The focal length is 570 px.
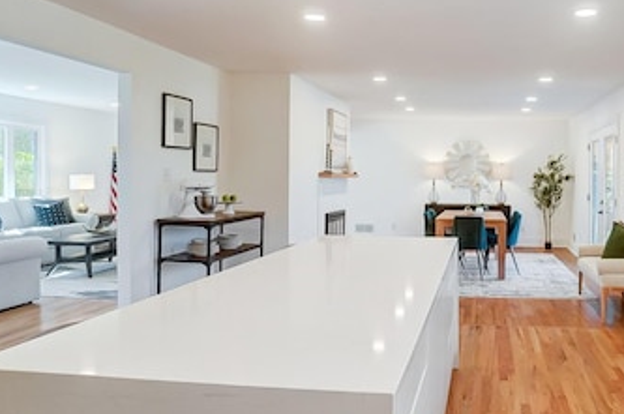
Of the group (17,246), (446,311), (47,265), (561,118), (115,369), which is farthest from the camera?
(561,118)

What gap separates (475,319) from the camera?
4.92 meters

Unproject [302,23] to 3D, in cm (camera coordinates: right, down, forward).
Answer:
(-5, -130, 413)

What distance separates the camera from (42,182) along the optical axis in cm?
1041

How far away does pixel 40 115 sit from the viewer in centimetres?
1026

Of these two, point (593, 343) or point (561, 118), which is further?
point (561, 118)

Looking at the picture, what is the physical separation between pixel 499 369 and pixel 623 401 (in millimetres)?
778

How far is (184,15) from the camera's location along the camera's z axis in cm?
415

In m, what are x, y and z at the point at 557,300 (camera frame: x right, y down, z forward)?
(2.52, 0.96, 5.62)

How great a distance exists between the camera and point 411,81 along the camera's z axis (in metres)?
6.38

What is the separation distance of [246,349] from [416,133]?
32.1ft

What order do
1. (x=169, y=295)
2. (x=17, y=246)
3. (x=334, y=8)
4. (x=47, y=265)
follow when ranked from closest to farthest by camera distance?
(x=169, y=295) → (x=334, y=8) → (x=17, y=246) → (x=47, y=265)

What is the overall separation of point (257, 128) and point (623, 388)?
440cm

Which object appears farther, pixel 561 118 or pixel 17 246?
pixel 561 118

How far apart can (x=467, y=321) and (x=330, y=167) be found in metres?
3.47

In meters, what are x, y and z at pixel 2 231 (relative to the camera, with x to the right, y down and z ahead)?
(-4.12, 0.33, 8.40)

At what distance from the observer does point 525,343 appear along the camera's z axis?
13.6 ft

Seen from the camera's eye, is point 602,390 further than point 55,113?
No

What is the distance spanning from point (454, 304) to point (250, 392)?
2.46 m

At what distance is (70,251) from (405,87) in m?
5.36

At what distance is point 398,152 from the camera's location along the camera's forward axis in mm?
10800

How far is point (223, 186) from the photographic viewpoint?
639 centimetres

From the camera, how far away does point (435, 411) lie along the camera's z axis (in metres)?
2.14
